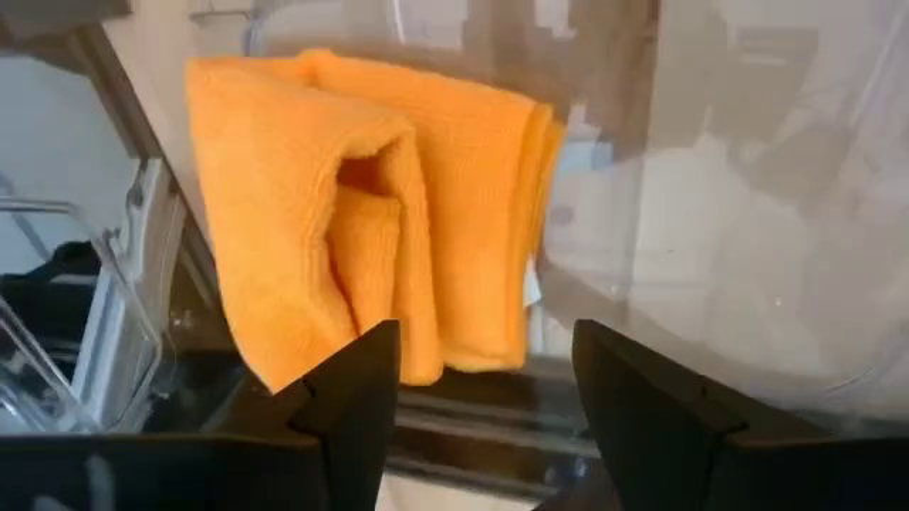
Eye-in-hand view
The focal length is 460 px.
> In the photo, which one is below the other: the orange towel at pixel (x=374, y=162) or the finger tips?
The finger tips.
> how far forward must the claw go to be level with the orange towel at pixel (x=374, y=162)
3.1 centimetres.
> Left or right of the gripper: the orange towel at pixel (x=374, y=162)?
Left.
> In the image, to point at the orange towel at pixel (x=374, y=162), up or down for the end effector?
Up.
